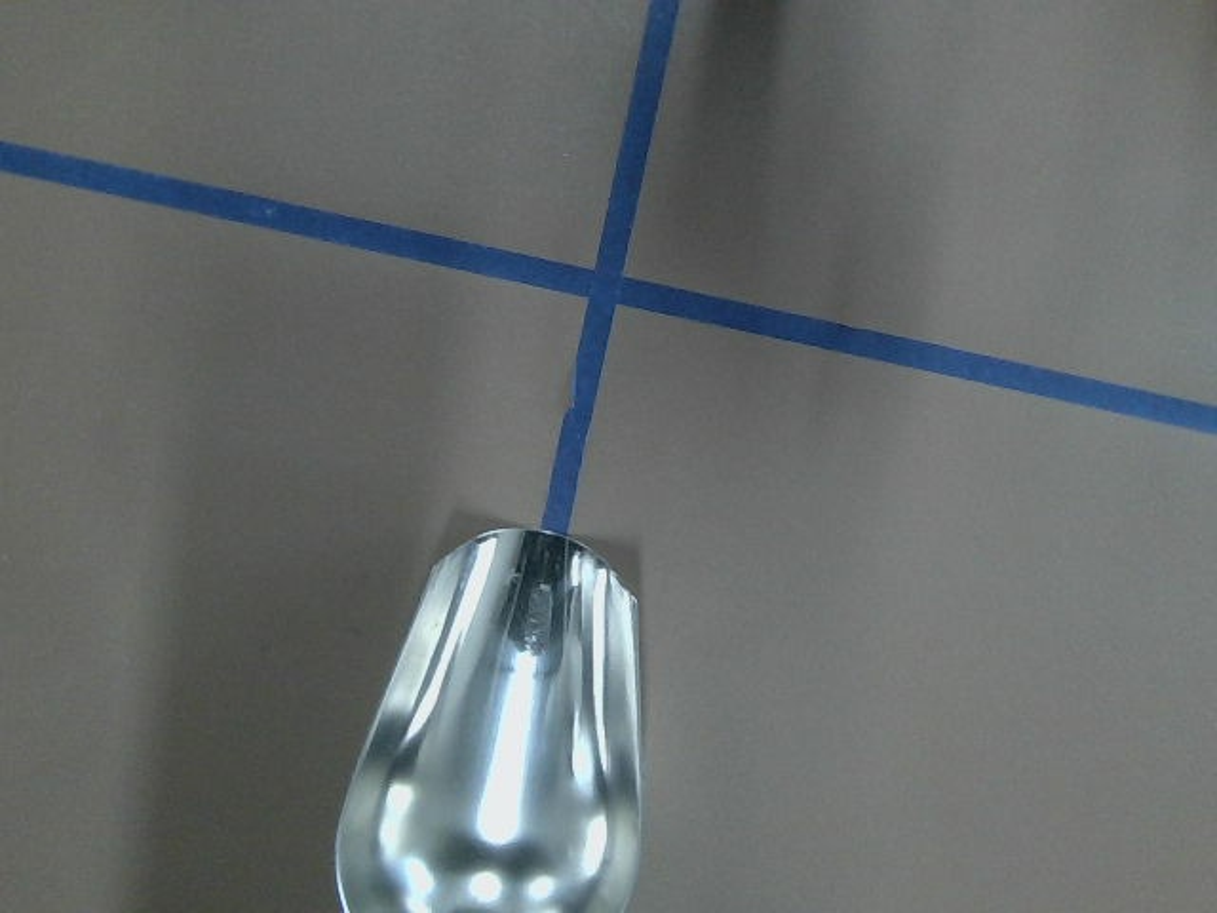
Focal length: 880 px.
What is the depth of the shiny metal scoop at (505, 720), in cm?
29.9
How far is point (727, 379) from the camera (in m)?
0.32
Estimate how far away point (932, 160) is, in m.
0.31
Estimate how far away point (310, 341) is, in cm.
30.7
